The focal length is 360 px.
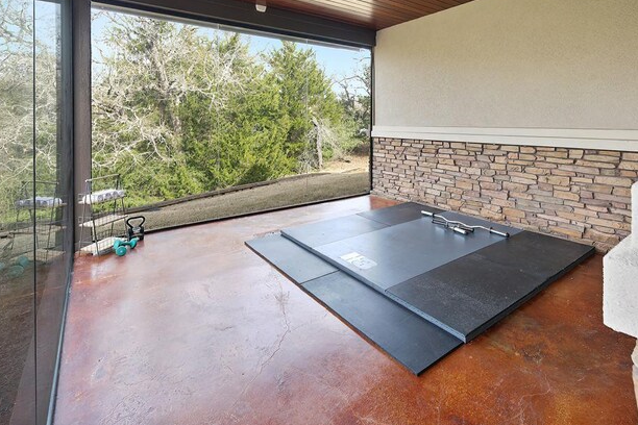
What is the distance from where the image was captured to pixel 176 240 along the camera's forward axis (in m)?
4.74

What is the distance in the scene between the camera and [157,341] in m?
2.55

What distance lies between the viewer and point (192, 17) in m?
4.97

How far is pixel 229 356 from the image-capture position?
2.37m

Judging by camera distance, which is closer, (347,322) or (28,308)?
(28,308)

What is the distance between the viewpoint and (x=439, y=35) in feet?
18.5

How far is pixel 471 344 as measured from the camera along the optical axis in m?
2.44

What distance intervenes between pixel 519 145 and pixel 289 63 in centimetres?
402

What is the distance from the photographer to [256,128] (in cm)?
616

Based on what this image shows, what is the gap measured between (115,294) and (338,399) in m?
2.33

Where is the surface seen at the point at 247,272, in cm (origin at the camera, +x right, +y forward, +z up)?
(-73, 368, -61)

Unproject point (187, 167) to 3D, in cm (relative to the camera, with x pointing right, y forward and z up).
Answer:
(-203, 554, 70)

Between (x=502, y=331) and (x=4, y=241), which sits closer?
(x=4, y=241)

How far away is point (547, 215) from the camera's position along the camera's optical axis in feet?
15.1

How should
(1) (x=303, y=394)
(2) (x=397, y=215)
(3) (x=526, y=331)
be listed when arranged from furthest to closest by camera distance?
(2) (x=397, y=215), (3) (x=526, y=331), (1) (x=303, y=394)

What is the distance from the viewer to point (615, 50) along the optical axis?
12.7ft

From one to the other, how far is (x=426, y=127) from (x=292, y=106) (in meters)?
2.42

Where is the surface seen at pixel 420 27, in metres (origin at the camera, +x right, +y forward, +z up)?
(1.69, 5.92, 3.07)

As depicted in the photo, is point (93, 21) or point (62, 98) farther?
point (93, 21)

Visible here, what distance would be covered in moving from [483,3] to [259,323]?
5.20 m

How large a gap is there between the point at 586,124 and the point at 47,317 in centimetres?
540

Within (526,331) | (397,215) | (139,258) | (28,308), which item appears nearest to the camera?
(28,308)

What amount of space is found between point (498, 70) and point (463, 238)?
8.03ft
